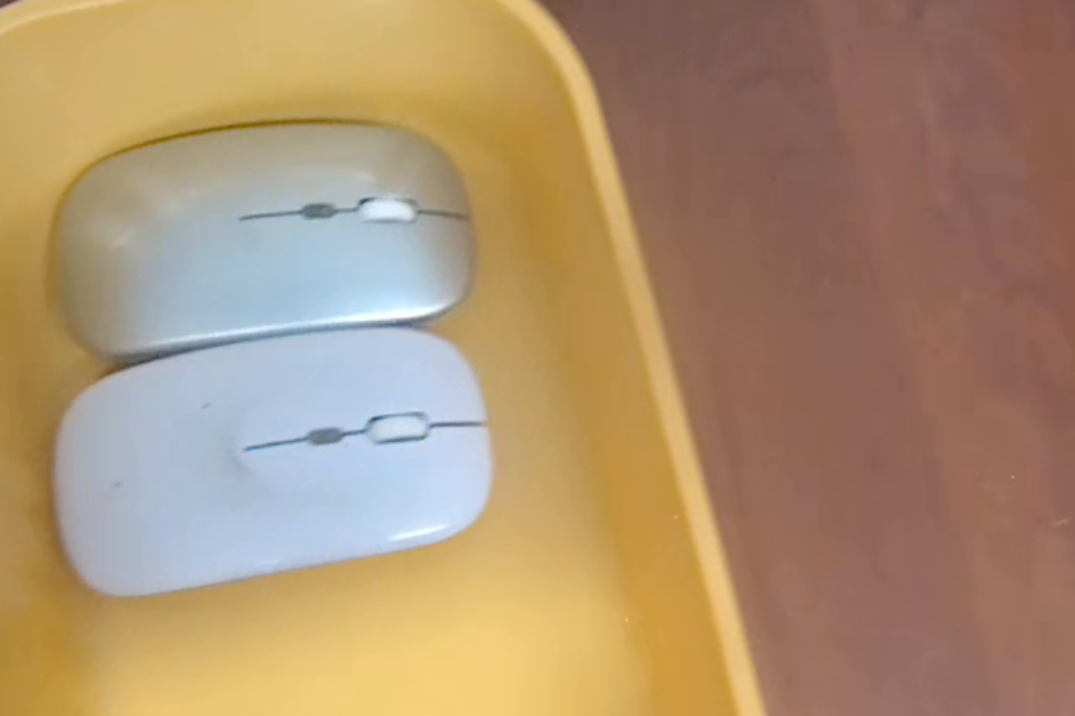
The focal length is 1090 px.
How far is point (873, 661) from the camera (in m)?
0.313
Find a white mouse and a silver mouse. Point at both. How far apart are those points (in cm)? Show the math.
White mouse: at (292, 449), depth ≈ 27.5 cm
Silver mouse: at (271, 227), depth ≈ 28.7 cm
Difference in the image plane ≈ 5.6 cm
Depth difference = 28.7 − 27.5 = 1.2 cm
Straight-line distance = √(difference in the image plane² + depth difference²) = √(5.6² + 1.2²) = 5.7 cm
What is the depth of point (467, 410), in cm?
28.8
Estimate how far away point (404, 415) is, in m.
0.282
